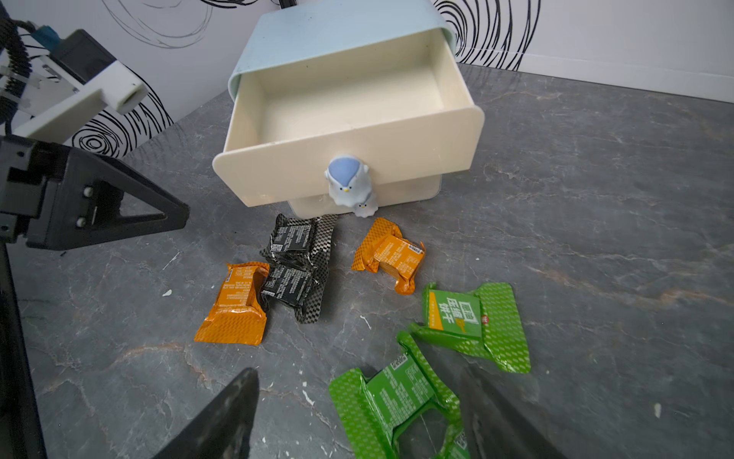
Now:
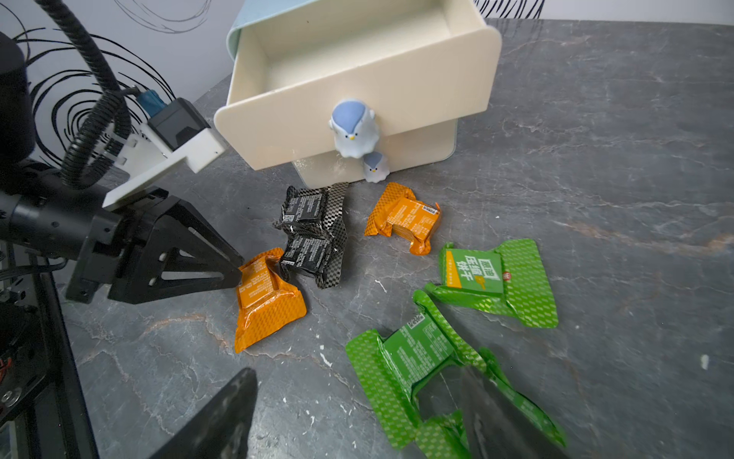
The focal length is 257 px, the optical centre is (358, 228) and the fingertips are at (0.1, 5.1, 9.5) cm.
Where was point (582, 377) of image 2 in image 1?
[551, 422]
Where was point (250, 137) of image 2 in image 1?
[247, 179]
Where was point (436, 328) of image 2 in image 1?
[418, 370]
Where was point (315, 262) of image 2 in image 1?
[296, 295]
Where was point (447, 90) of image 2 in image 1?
[435, 152]
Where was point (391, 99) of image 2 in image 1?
[384, 156]
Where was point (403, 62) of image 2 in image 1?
[397, 128]
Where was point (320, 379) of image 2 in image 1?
[301, 418]
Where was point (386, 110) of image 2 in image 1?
[379, 164]
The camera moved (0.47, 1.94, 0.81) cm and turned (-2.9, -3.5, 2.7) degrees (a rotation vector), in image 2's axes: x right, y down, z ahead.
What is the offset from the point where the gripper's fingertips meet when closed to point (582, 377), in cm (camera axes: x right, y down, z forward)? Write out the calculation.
Same point in image 1: (551, 422)
Lens distortion: small, but non-square pixels can throw off triangulation
Depth by eye ≈ 16.6 cm
Right of the camera ≈ 14.5 cm
Down from the camera ≈ 9.0 cm
From the fingertips = (right, down, depth) - fingertips = (14.5, 9.0, 16.6) - (0.1, 5.1, 9.5) = (14.4, 3.9, 7.1) cm
Is that point where the fingertips would close? no
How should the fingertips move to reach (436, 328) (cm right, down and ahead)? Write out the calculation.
Same point in image 1: (418, 370)
Lens distortion: small, but non-square pixels can throw off triangulation
Depth by eye ≈ 18.9 cm
Right of the camera ≈ 5.7 cm
Down from the camera ≈ 6.9 cm
From the fingertips = (right, down, depth) - fingertips = (5.7, 6.9, 18.9) - (0.1, 5.1, 9.5) = (5.6, 1.8, 9.4) cm
Is that point where the fingertips would close? no
